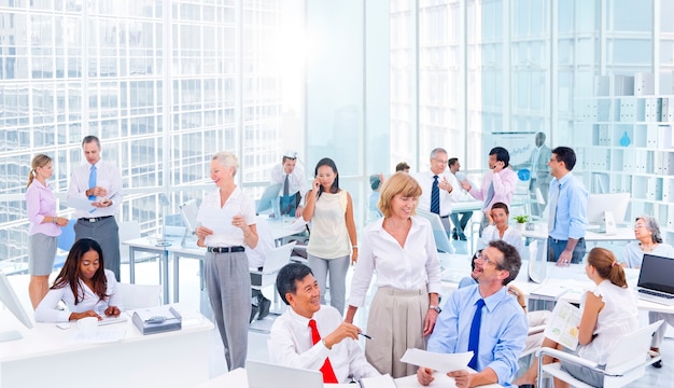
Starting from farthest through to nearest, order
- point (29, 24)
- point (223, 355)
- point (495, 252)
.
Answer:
point (29, 24) → point (223, 355) → point (495, 252)

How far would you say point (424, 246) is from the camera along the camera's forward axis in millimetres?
4102

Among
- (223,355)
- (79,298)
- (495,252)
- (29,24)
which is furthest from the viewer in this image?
(29,24)

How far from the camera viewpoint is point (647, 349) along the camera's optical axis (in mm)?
4340

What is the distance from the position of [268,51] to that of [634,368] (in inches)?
289

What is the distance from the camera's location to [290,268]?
12.3 ft

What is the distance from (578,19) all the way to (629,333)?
8.48 meters

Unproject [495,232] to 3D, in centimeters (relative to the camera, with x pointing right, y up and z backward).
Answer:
(127, -31, -608)

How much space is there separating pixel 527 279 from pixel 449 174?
8.93 ft

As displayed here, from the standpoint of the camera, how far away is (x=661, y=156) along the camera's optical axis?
10641 millimetres

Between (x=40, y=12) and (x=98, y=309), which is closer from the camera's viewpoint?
(x=98, y=309)

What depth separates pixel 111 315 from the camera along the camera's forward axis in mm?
4578

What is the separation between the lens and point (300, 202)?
8375mm

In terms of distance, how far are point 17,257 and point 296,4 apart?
488 cm

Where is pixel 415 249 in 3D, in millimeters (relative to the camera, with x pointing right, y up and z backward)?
(417, -296, -4047)

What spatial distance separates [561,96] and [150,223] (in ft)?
21.2

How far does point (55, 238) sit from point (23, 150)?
3.06m

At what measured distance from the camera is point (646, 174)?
35.8 feet

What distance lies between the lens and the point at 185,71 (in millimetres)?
10094

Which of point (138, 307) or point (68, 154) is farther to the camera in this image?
point (68, 154)

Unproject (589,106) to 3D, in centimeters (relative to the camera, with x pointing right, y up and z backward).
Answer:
(383, 133, -1149)

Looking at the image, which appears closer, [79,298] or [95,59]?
[79,298]

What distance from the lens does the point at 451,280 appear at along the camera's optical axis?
18.1 ft
